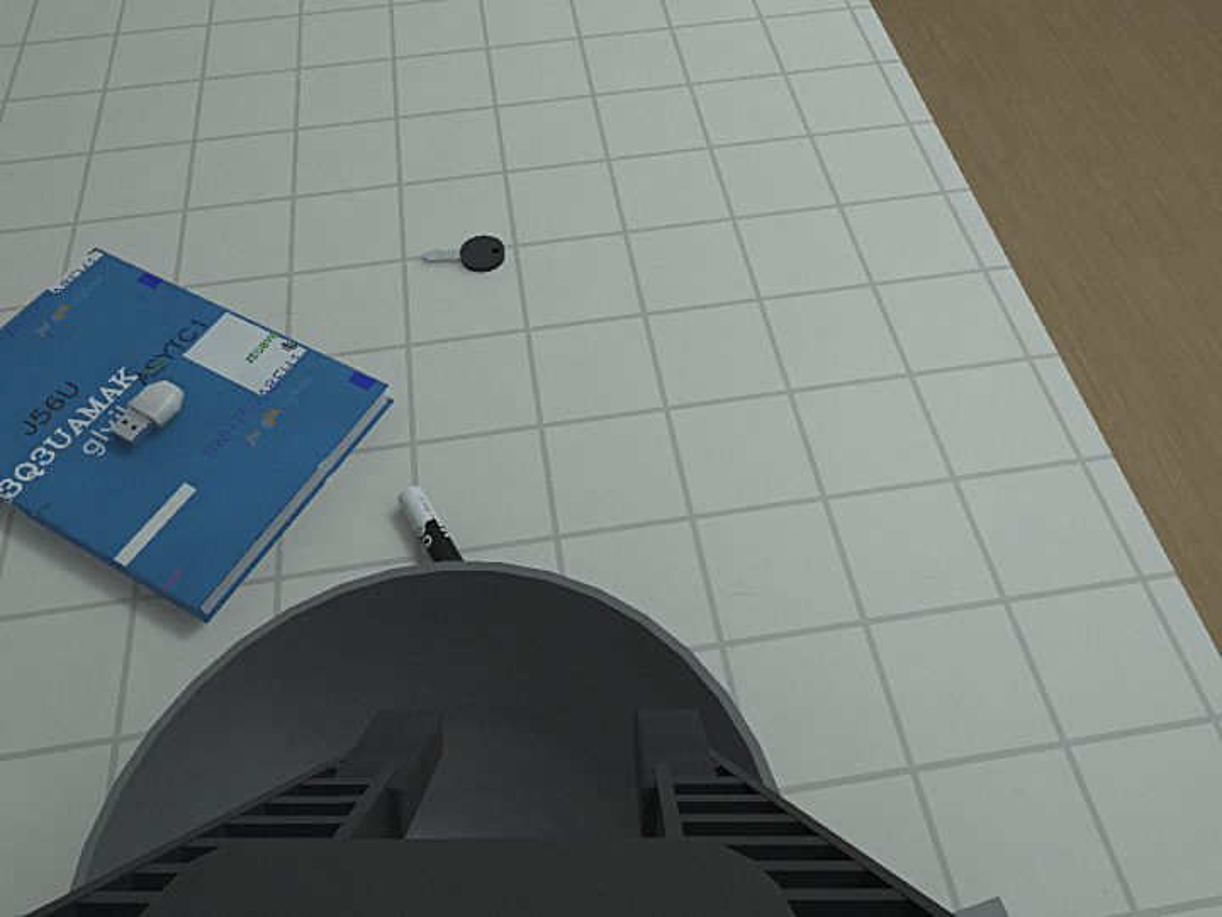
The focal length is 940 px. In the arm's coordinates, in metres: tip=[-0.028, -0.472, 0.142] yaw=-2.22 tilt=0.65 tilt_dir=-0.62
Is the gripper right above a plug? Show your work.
Plug: pixel (148, 411)
Spot straight below the gripper: (587, 908)
Error right in the picture ≈ -0.178 m
Error up in the picture ≈ 0.182 m
Picture right, in the arm's axes = (cos(yaw), sin(yaw)) = (cos(-2.22), sin(-2.22)) = (-0.605, -0.797)
Picture up, in the arm's axes = (-sin(yaw), cos(yaw)) = (0.797, -0.605)
Move = error right * picture right + error up * picture up = -0.178 * (-0.605, -0.797) + 0.182 * (0.797, -0.605) = (0.253, 0.032) m
Target = tip + move = (-0.028, -0.472) + (0.253, 0.032) = (0.225, -0.440) m
Length of the move = sqrt(0.253^2 + 0.032^2) = 0.255 m
Lined up (within 0.02 m)? 0.255 >= 0.02, so no
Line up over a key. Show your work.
Key: pixel (472, 253)
Spot straight below the gripper: (587, 908)
Error right in the picture ≈ -0.057 m
Error up in the picture ≈ 0.287 m
Picture right, in the arm's axes = (cos(yaw), sin(yaw)) = (cos(-2.22), sin(-2.22)) = (-0.605, -0.797)
Picture up, in the arm's axes = (-sin(yaw), cos(yaw)) = (0.797, -0.605)
Move = error right * picture right + error up * picture up = -0.057 * (-0.605, -0.797) + 0.287 * (0.797, -0.605) = (0.263, -0.128) m
Target = tip + move = (-0.028, -0.472) + (0.263, -0.128) = (0.235, -0.600) m
Length of the move = sqrt(0.263^2 + (-0.128)^2) = 0.292 m
Lined up to begin with (within 0.02 m)? 0.292 >= 0.02, so no
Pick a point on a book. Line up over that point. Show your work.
Book: pixel (189, 469)
Spot straight below the gripper: (587, 908)
Error right in the picture ≈ -0.161 m
Error up in the picture ≈ 0.160 m
Picture right, in the arm's axes = (cos(yaw), sin(yaw)) = (cos(-2.22), sin(-2.22)) = (-0.605, -0.797)
Picture up, in the arm's axes = (-sin(yaw), cos(yaw)) = (0.797, -0.605)
Move = error right * picture right + error up * picture up = -0.161 * (-0.605, -0.797) + 0.160 * (0.797, -0.605) = (0.225, 0.032) m
Target = tip + move = (-0.028, -0.472) + (0.225, 0.032) = (0.197, -0.440) m
Length of the move = sqrt(0.225^2 + 0.032^2) = 0.227 m
Lined up to begin with (within 0.02 m)? 0.227 >= 0.02, so no
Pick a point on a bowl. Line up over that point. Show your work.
Bowl: pixel (457, 651)
Spot straight below the gripper: (587, 908)
Error right in the picture ≈ -0.040 m
Error up in the picture ≈ 0.071 m
Picture right, in the arm's axes = (cos(yaw), sin(yaw)) = (cos(-2.22), sin(-2.22)) = (-0.605, -0.797)
Picture up, in the arm's axes = (-sin(yaw), cos(yaw)) = (0.797, -0.605)
Move = error right * picture right + error up * picture up = -0.040 * (-0.605, -0.797) + 0.071 * (0.797, -0.605) = (0.081, -0.011) m
Target = tip + move = (-0.028, -0.472) + (0.081, -0.011) = (0.053, -0.483) m
Length of the move = sqrt(0.081^2 + (-0.011)^2) = 0.082 m
Lined up to begin with (within 0.02 m)? 0.082 >= 0.02, so no
